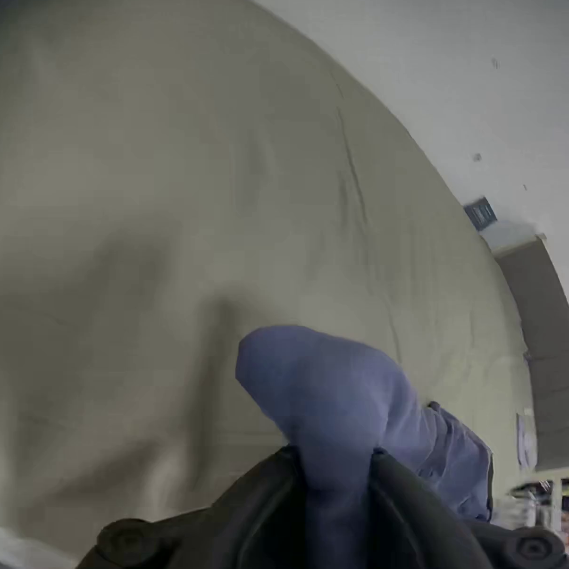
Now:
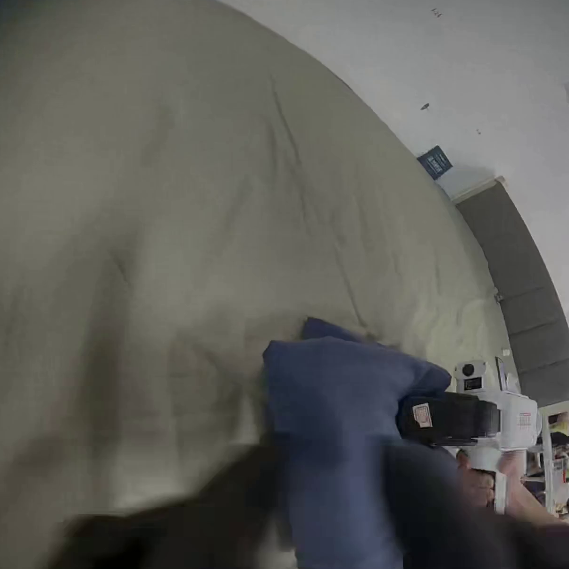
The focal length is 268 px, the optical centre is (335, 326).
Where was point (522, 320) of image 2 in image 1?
[547, 379]
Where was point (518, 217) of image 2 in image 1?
[554, 277]
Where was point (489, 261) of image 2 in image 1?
[522, 319]
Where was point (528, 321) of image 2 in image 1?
[553, 380]
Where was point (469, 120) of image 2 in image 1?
[513, 179]
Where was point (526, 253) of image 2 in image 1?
[559, 313]
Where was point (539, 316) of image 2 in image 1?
[564, 377]
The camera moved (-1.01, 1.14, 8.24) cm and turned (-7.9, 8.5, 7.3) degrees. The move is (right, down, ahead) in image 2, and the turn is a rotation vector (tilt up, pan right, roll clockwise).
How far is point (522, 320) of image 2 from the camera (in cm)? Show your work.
In image 1: (547, 379)
Lens distortion: too large to triangulate
Estimated depth ≈ 95.4 cm
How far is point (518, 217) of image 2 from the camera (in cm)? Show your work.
In image 1: (554, 277)
Lens distortion: too large to triangulate
Estimated depth ≈ 103.3 cm
